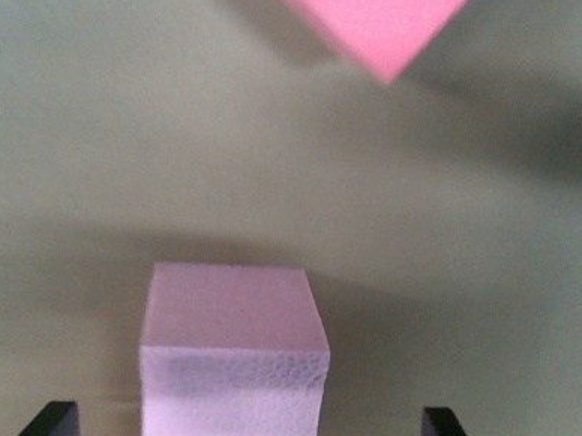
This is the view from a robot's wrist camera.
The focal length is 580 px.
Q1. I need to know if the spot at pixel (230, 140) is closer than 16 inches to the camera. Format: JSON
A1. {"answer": true}

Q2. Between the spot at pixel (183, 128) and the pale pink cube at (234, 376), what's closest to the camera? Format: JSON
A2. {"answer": "pale pink cube at (234, 376)"}

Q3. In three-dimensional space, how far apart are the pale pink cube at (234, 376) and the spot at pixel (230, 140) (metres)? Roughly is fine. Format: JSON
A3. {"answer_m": 0.09}

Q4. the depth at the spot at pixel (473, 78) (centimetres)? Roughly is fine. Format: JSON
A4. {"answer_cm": 22}

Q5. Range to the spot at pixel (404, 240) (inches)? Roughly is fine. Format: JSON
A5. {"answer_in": 9}

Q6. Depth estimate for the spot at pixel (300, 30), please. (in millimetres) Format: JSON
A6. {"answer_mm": 205}

